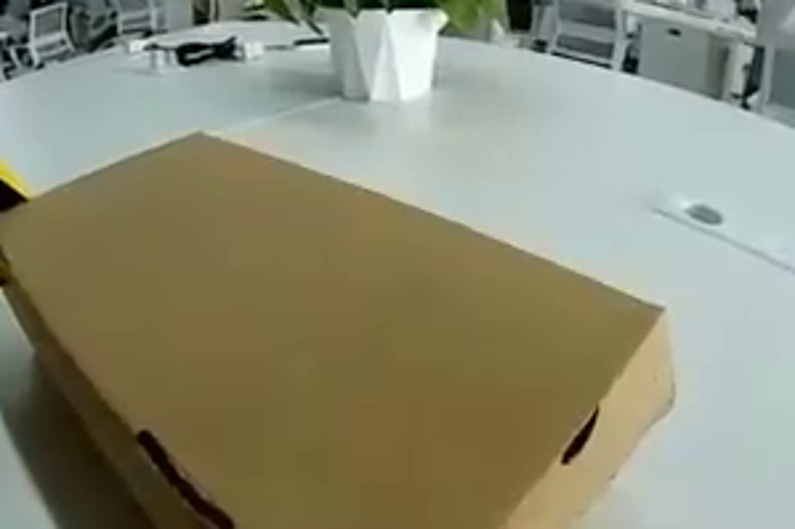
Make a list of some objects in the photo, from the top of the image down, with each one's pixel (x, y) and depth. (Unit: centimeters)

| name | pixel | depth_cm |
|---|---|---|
| gray mesh chair | [49, 35] | 432.2 |
| white plant pot | [376, 54] | 66.9 |
| black cable | [190, 54] | 103.3 |

